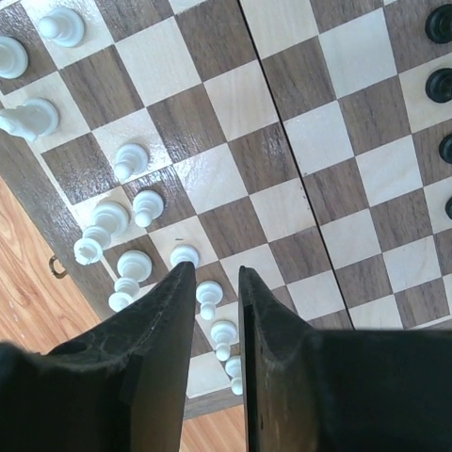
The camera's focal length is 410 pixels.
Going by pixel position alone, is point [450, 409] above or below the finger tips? below
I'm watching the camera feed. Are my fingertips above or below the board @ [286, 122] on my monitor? below
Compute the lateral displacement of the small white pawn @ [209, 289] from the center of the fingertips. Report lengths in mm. left: 7 mm
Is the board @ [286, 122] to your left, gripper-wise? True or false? false
